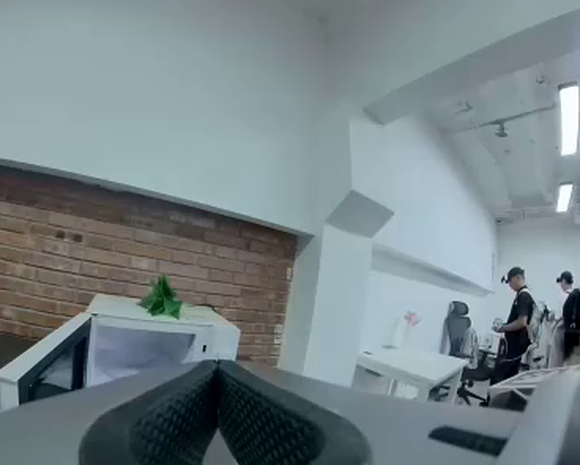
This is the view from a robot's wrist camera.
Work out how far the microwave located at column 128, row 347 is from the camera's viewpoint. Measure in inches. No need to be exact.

26 in

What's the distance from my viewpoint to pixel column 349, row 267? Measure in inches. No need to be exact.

53 in

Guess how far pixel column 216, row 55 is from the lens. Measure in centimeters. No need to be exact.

101 cm

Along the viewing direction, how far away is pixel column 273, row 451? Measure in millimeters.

65 mm

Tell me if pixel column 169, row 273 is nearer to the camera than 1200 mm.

Yes

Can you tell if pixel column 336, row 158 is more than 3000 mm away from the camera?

No

